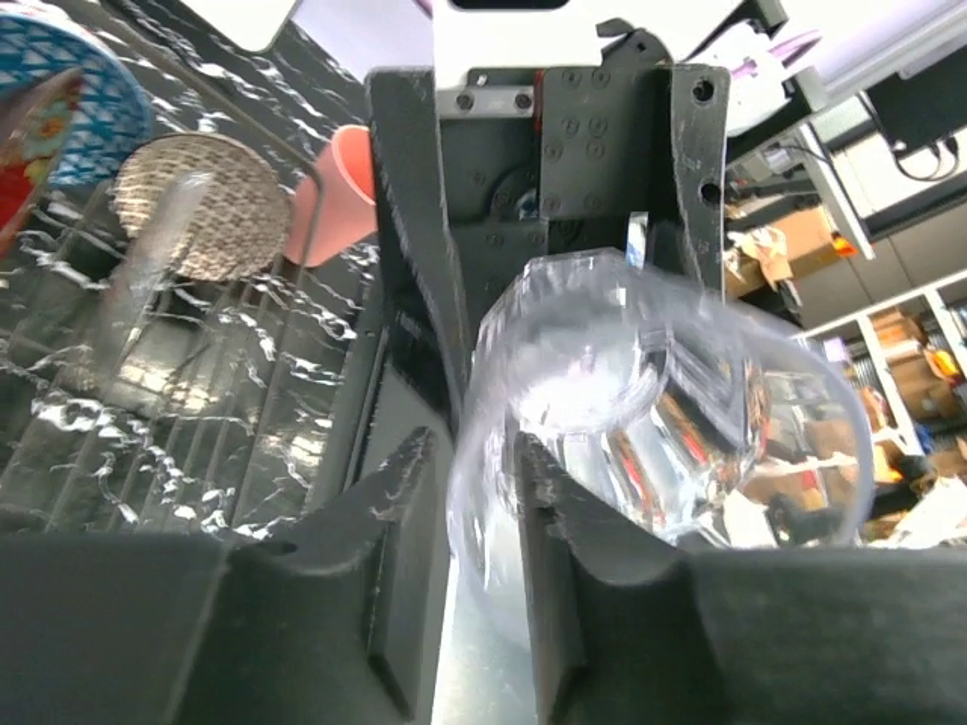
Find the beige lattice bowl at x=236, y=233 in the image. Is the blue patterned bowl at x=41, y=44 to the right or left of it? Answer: left
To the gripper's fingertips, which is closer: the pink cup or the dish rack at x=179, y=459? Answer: dish rack
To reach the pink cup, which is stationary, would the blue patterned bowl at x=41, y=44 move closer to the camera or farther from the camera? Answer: farther
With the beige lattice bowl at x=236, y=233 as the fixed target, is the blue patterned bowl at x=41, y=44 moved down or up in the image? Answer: down
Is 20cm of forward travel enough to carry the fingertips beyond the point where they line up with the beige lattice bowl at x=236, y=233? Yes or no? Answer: No
